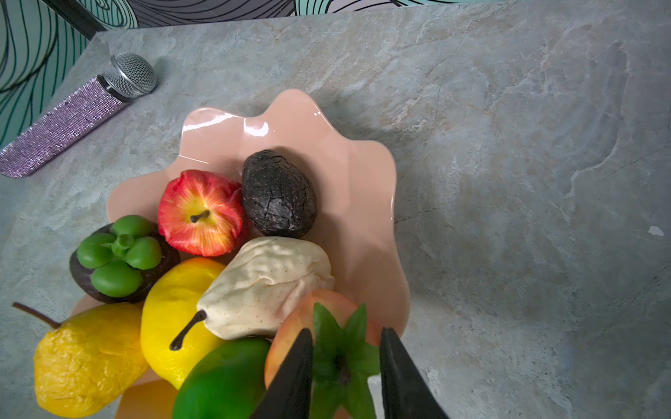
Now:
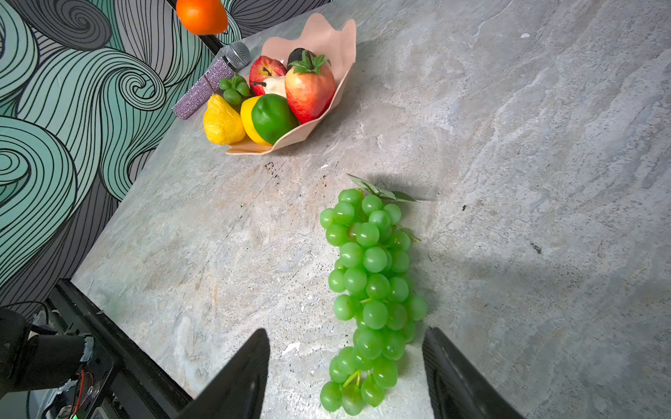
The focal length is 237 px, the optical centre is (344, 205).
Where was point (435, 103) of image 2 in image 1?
[526, 329]
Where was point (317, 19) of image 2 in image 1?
[299, 101]
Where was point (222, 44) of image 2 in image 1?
[101, 23]
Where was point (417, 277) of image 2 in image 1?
out of view
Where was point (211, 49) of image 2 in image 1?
[78, 28]
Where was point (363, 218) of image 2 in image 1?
out of view
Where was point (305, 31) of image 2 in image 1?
[273, 113]
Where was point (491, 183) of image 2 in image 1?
out of view
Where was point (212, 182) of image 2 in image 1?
hidden
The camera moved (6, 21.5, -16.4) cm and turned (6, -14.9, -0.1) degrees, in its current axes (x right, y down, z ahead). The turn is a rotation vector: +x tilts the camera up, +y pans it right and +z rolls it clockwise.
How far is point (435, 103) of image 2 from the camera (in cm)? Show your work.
Same point in image 1: (526, 329)
Lens distortion: small, but non-square pixels can throw off triangulation
Depth ≈ 28.4 cm
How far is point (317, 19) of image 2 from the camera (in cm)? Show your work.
Same point in image 1: (299, 101)
Lens distortion: small, but non-square pixels can throw off triangulation
Depth ≈ 37.2 cm
